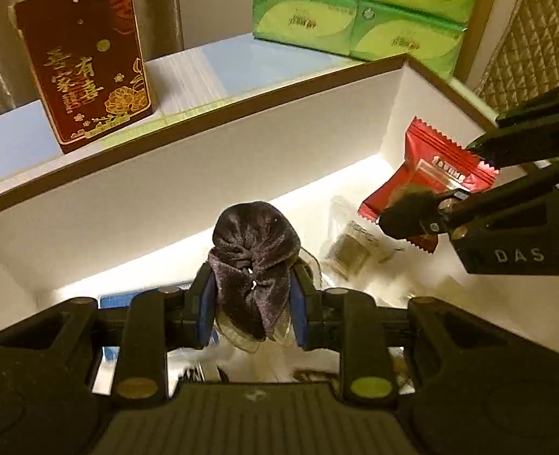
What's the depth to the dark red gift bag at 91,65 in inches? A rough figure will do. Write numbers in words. twelve inches
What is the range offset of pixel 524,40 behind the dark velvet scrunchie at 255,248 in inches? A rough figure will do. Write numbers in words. twenty-one inches
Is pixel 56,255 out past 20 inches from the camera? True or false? false
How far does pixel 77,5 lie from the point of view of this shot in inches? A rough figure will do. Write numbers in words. ten inches
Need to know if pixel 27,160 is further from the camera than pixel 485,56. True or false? false
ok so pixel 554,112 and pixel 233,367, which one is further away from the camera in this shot pixel 233,367
